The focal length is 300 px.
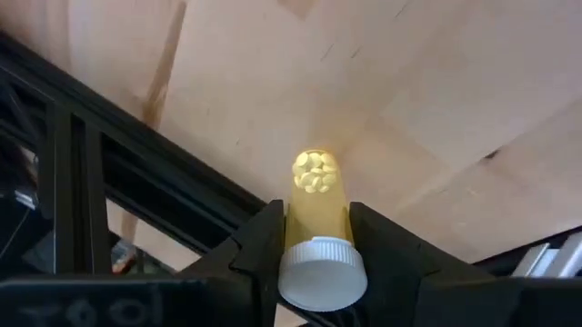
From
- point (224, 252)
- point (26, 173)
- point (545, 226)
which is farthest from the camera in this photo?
point (26, 173)

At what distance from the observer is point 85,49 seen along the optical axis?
0.156m

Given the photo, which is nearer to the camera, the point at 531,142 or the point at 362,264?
the point at 362,264

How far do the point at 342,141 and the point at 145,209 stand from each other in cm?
14.4

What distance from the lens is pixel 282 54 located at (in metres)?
0.123

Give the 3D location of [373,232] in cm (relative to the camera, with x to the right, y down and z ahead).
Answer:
(2.2, 1.8, 8.1)

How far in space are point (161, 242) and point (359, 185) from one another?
21.3 cm

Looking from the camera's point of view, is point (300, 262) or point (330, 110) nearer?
point (300, 262)

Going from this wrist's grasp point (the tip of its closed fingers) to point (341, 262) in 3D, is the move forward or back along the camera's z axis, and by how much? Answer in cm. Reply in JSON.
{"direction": "back", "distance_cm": 2.8}

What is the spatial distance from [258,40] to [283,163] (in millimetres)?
66

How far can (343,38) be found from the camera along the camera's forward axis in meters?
0.111

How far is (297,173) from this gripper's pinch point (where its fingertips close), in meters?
0.022

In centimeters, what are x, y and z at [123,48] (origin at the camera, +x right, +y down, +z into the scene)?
(-8.6, -5.9, 14.7)

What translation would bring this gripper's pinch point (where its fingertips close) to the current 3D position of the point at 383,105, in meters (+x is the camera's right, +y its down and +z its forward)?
(0.028, -0.044, 0.014)

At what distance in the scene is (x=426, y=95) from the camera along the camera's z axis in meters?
0.115

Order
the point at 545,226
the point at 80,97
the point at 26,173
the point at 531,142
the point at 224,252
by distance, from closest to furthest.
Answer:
1. the point at 224,252
2. the point at 531,142
3. the point at 545,226
4. the point at 80,97
5. the point at 26,173

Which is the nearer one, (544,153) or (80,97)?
(544,153)

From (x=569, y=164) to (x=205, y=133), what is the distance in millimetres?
168

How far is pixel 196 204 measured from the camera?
0.624 feet

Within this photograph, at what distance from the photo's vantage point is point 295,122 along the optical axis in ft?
0.469

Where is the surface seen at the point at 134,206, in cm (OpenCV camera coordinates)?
(-10.9, 2.8, 20.1)

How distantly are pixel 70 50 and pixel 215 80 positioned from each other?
8.9cm

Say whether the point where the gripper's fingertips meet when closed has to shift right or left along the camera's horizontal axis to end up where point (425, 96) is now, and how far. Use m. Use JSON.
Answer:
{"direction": "right", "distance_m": 0.042}

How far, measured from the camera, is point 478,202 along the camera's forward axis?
13.8 centimetres

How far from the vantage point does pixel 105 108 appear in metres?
0.175

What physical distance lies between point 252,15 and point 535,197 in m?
0.143

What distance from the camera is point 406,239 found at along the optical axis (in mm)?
74
